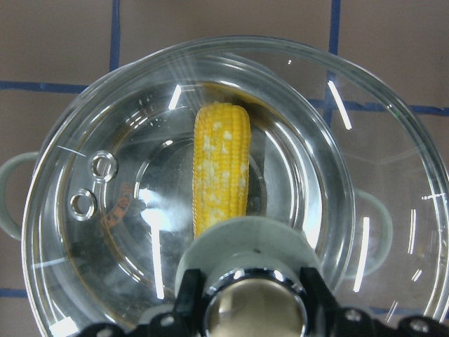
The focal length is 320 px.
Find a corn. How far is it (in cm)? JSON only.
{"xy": [222, 138], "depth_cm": 27.5}
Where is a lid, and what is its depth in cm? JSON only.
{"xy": [358, 178], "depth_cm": 37.0}
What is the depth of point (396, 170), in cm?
36.8
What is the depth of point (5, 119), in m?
0.362
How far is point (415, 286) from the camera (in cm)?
38.3
